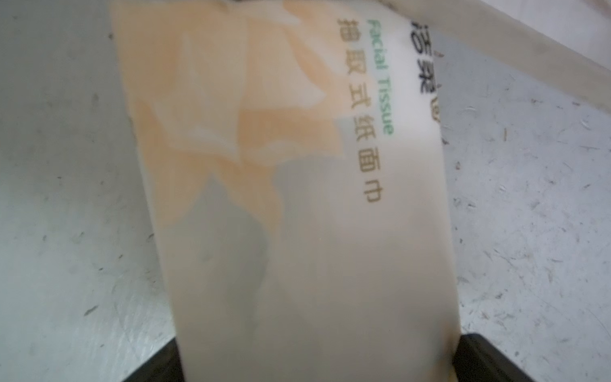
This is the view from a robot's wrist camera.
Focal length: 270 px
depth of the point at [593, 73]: 7.4 cm.
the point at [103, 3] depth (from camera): 11.6 cm.
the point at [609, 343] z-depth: 15.2 cm.
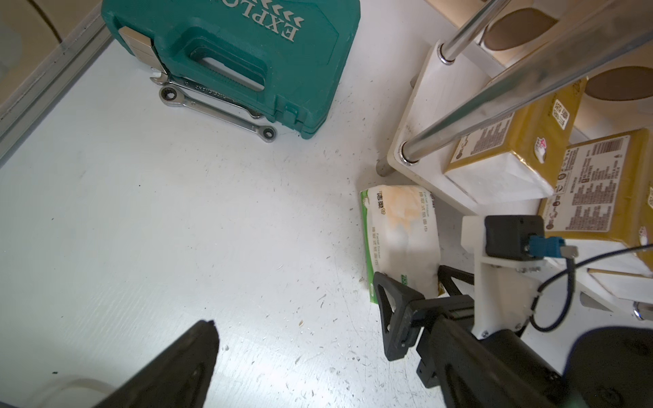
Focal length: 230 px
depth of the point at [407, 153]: 27.0 cm.
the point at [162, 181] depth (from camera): 26.2 cm.
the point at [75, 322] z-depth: 22.5 cm.
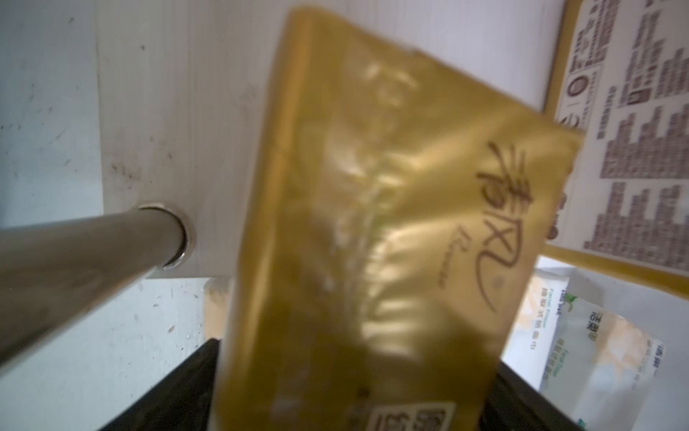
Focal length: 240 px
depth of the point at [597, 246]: 12.1 cm.
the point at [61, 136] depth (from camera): 15.0 cm.
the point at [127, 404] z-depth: 17.5 cm.
